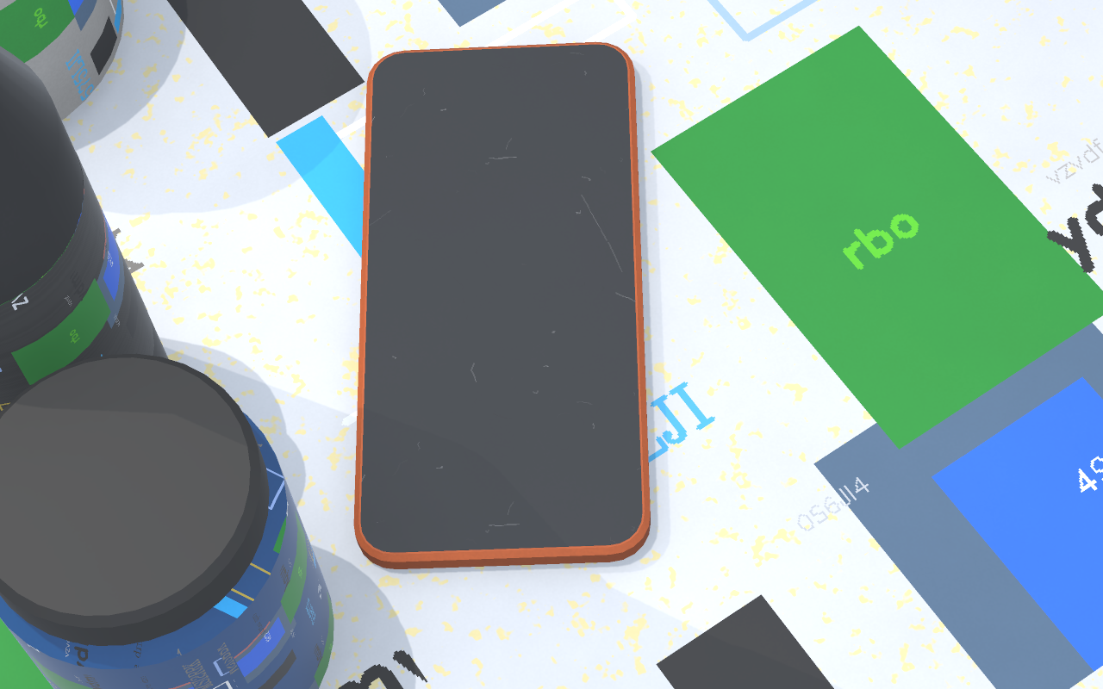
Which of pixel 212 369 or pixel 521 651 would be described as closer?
pixel 521 651

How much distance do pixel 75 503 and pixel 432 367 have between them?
138mm

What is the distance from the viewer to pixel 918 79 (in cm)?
66.0

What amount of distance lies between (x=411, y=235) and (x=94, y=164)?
99mm

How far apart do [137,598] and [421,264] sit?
168mm

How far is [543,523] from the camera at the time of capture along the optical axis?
0.594m

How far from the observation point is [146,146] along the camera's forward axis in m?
0.665

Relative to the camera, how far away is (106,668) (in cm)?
50.5

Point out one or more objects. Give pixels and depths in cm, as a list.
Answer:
- phone (501, 310): 62.3 cm

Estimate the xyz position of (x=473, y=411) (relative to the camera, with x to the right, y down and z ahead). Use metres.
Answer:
(-0.021, 0.018, 0.610)

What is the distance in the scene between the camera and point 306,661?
1.840ft

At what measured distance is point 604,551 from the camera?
0.590 metres

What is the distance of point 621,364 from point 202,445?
0.474 feet

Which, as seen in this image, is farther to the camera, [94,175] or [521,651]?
[94,175]

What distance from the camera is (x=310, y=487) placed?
61.2cm

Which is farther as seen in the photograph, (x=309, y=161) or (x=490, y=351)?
(x=309, y=161)

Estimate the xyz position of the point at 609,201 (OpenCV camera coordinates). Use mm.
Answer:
(16, -39, 637)

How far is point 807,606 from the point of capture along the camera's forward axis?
0.588 metres
